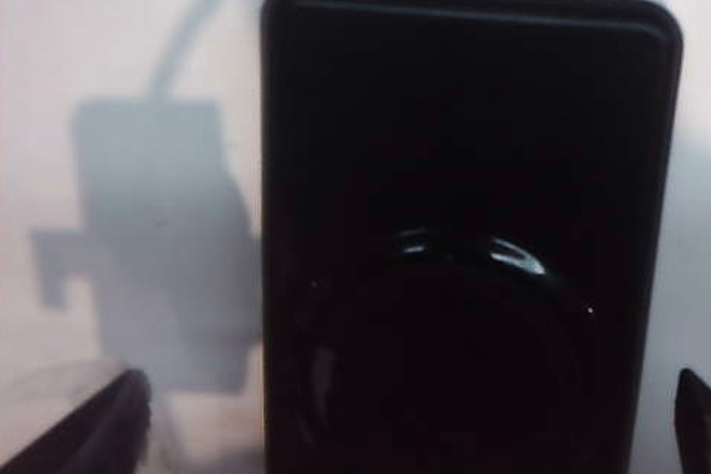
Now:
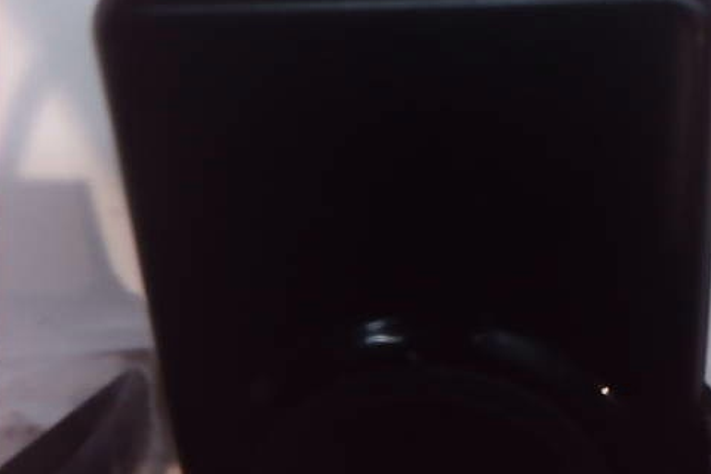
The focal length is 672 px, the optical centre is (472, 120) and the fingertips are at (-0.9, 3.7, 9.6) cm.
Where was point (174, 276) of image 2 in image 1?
[288, 183]
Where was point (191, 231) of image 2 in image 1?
[305, 153]
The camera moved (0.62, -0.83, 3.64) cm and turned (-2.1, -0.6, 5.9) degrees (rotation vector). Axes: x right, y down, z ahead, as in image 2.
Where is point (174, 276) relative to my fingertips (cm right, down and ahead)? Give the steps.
Match in image 1: (288, 183)
Lens distortion: small
Without the rotation = (288, 183) rotated by (2.1, 0.6, -5.9) degrees = (302, 176)
Disparity in x = 302 - 174 = 128 px
Pixels from centre = 302 - 472 = -170 px
Depth = (focal length * move right - pixels from centre * move ahead) / disparity = (672 * 0.62 - (-170) * 3.64) / 128 = (416.64 - (-618.8)) / 128 = 1035.44 / 128 = 8.1 cm
Right of the camera = (x - centre x) * depth / focal length = (174 - 472) * 8.1 / 672 = -3.6 cm
Down from the camera = (y - centre y) * depth / focal length = (276 - 120) * 8.1 / 672 = 1.9 cm
From the fingertips = (right, down, depth) - fingertips = (-3.6, 1.9, 8.1) - (-0.9, 3.7, 9.6) = (-2.7, -1.8, -1.5) cm
Between the fingers? no
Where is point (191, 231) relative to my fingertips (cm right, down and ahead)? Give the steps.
Match in image 1: (305, 153)
Lens distortion: small
Without the rotation = (305, 153) rotated by (2.1, 0.6, -5.9) degrees = (316, 145)
Disparity in x = 316 - 191 = 125 px
Pixels from centre = 316 - 472 = -156 px
Depth = (focal length * move right - pixels from centre * move ahead) / disparity = (672 * 0.62 - (-156) * 3.64) / 125 = (416.64 - (-567.84)) / 125 = 984.48 / 125 = 7.9 cm
Right of the camera = (x - centre x) * depth / focal length = (191 - 472) * 7.9 / 672 = -3.3 cm
Down from the camera = (y - centre y) * depth / focal length = (231 - 120) * 7.9 / 672 = 1.3 cm
From the fingertips = (right, down, depth) - fingertips = (-3.3, 1.3, 7.9) - (-0.9, 3.7, 9.6) = (-2.4, -2.4, -1.7) cm
Between the fingers? no
